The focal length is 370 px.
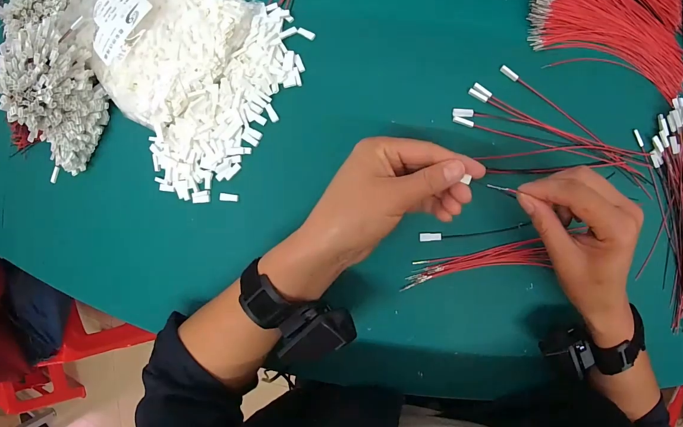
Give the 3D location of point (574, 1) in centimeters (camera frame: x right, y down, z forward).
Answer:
(24.5, -22.4, 28.2)

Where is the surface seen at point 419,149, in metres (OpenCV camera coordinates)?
(0.056, -0.045, 0.255)

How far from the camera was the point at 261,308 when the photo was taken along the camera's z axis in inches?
10.49

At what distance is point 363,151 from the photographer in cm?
25.7

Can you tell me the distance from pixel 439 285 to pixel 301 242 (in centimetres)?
14.6

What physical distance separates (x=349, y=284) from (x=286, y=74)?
0.703 ft

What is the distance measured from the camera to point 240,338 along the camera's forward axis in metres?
0.280

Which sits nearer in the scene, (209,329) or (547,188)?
(547,188)

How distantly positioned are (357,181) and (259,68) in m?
0.181

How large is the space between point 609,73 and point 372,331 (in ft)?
1.236

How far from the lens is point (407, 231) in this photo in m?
0.333

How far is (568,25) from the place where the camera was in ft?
0.975

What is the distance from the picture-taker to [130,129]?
37.5 cm

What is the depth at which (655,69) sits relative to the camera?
0.935ft

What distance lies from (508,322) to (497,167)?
15.2 centimetres

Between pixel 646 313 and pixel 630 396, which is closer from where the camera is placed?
pixel 630 396

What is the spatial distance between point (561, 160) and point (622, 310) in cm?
16.3

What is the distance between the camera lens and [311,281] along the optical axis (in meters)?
0.267

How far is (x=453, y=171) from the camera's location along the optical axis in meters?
0.247

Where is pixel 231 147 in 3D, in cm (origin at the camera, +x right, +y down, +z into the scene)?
(-11.1, -6.5, 35.1)

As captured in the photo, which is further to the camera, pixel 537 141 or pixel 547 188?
pixel 537 141
